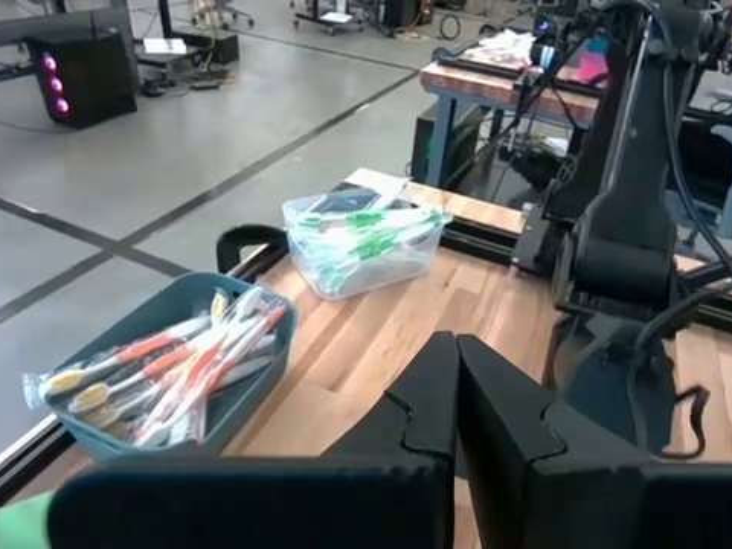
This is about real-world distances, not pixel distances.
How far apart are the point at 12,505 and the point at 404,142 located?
11.386 feet

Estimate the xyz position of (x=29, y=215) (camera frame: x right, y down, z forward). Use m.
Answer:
(-1.626, -0.285, 2.533)

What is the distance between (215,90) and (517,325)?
13.957 feet

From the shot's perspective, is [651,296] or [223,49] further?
[223,49]

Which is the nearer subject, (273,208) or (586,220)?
(586,220)

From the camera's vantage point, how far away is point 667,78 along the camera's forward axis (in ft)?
1.152

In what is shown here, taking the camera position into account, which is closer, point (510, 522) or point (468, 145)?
point (510, 522)

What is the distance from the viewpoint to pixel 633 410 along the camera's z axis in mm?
257

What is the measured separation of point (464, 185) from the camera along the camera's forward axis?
8.578ft

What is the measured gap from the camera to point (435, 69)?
1.827 m

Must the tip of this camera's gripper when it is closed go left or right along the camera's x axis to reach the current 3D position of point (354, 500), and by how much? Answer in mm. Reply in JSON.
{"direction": "left", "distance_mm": 20}

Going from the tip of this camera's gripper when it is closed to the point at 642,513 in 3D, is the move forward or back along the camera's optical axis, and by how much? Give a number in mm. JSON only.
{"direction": "back", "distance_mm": 74}

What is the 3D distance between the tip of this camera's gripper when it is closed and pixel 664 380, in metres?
0.222

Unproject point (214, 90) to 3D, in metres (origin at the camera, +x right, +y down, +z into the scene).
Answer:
(-1.270, -1.552, 4.296)

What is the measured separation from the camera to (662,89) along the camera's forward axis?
1.154 ft

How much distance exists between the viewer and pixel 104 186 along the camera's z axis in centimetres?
283.5

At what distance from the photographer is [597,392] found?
0.266 meters

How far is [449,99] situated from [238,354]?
1.546 meters

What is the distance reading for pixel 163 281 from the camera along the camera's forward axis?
2161 millimetres

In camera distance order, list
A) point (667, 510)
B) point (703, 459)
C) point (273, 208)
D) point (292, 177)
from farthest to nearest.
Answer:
point (292, 177)
point (273, 208)
point (703, 459)
point (667, 510)

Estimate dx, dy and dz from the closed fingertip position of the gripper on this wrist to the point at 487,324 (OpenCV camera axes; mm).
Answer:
(143, 46, 543)

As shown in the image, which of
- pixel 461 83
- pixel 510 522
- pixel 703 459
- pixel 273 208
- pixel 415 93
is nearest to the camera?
pixel 510 522

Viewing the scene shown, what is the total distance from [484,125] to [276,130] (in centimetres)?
154.7

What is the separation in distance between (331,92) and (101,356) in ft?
14.588

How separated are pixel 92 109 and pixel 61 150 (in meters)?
0.503

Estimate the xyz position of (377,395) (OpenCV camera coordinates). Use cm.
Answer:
(1.4, 13.4, 54.5)

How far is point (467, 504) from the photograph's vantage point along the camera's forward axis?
442 millimetres
